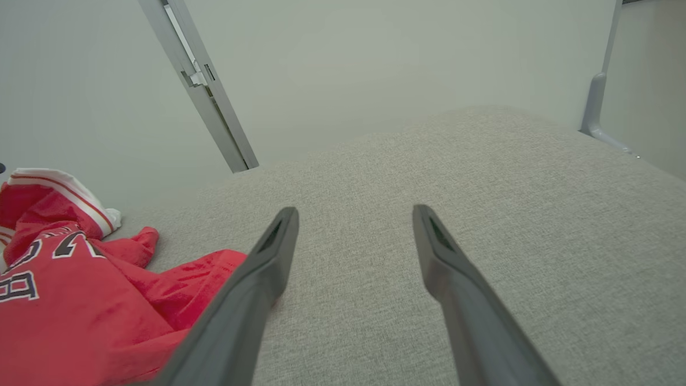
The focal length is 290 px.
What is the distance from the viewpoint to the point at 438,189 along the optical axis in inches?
11.39

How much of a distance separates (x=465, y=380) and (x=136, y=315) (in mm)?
226

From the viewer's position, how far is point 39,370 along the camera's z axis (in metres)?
0.181

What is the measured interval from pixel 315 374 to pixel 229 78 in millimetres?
633

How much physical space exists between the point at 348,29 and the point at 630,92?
84.7 cm

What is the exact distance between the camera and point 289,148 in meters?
0.741

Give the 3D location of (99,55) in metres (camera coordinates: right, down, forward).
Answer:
(-0.506, -0.286, 0.576)

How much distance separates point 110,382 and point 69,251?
14.0 cm

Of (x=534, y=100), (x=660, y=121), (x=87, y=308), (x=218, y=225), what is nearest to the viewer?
(x=87, y=308)

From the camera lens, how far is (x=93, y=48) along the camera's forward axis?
56.9cm

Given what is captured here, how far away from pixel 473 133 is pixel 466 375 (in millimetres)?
366

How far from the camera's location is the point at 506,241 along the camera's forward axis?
0.221 meters

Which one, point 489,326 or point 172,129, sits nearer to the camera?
point 489,326

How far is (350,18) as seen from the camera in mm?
601

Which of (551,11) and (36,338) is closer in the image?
(36,338)

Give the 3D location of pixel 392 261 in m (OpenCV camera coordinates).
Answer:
(0.041, 0.056, 0.230)

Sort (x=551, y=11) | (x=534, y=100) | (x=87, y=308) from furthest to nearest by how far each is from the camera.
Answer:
(x=534, y=100) > (x=551, y=11) > (x=87, y=308)

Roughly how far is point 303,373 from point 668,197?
316 millimetres

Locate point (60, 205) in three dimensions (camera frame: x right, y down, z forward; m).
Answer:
(-0.336, 0.015, 0.331)

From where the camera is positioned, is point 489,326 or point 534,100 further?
point 534,100

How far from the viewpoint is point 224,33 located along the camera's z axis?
23.18 inches

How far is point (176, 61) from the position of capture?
605mm

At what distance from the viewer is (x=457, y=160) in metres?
0.326
